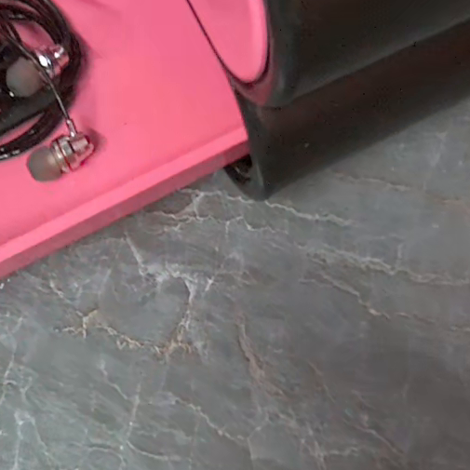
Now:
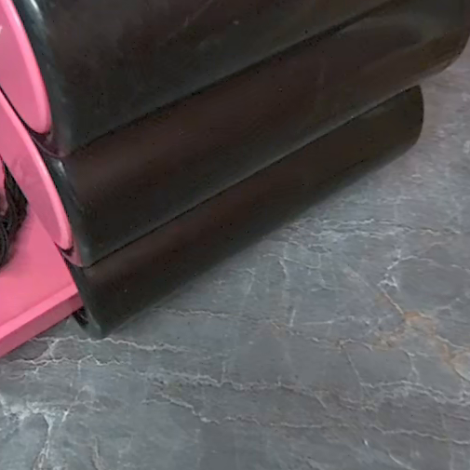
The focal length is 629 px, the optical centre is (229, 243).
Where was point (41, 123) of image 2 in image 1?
out of view
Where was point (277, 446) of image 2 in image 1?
[459, 355]
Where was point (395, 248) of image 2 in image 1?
out of view
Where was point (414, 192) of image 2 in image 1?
out of view
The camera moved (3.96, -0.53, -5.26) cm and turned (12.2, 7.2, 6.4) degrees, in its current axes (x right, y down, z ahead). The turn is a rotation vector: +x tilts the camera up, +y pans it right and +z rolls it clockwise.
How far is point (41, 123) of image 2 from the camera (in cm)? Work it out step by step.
Same point in image 1: out of view, so can't triangulate
Depth ~ 16.9 cm
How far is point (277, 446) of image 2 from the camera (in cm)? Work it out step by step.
Same point in image 1: (459, 355)
Lens distortion: small, but non-square pixels can throw off triangulation
Depth ~ 27.6 cm
